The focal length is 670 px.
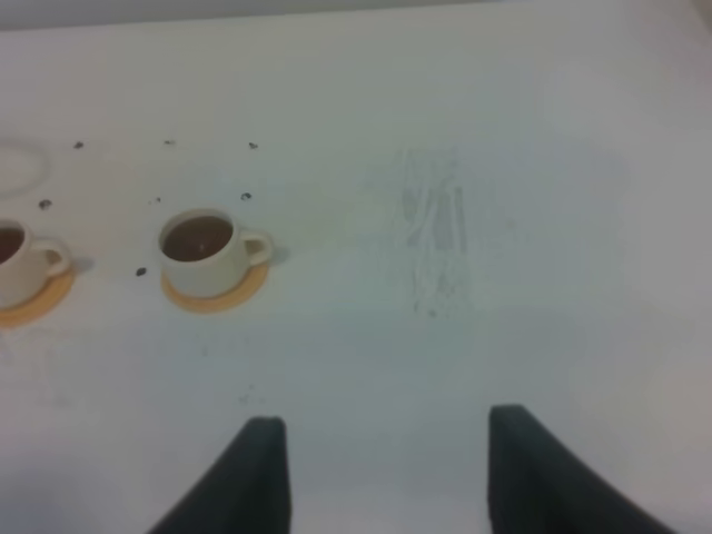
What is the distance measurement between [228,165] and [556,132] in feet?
0.866

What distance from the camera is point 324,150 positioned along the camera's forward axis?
0.546 metres

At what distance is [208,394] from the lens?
1.323 ft

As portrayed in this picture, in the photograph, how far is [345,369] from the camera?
0.406 m

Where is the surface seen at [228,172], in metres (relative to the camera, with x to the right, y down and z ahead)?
(-0.100, -0.079, 0.538)

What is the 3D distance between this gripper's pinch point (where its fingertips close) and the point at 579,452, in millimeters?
272

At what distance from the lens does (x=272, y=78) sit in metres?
0.623

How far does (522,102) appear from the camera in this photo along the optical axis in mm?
565

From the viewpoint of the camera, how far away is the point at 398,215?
1.607ft

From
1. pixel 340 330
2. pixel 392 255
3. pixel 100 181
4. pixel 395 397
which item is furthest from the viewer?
pixel 100 181

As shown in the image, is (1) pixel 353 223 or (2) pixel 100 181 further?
(2) pixel 100 181

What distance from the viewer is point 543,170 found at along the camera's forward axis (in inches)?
19.97

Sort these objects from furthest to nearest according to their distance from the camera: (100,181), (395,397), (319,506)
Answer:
(100,181) > (395,397) > (319,506)

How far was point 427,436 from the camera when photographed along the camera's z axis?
0.372m

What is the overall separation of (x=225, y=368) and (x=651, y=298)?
26.8 centimetres

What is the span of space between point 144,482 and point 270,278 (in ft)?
0.504

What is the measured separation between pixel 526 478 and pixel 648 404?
315mm

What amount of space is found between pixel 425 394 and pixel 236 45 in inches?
17.12

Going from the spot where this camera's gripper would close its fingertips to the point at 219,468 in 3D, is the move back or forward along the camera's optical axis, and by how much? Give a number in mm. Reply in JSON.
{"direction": "back", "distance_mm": 22}

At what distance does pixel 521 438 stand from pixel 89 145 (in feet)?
1.816

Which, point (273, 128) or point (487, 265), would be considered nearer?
point (487, 265)

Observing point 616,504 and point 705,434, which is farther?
point 705,434

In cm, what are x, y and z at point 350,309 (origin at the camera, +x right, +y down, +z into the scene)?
(-0.2, 2.5, 43.6)

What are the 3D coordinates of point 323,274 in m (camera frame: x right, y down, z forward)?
(-0.021, 0.002, 0.459)

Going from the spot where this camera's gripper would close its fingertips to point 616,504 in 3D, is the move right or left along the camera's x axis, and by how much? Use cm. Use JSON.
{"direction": "right", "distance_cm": 2.8}

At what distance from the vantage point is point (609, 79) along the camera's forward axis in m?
0.575

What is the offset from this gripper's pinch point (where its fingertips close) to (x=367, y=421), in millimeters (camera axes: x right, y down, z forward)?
(3, 54, 262)
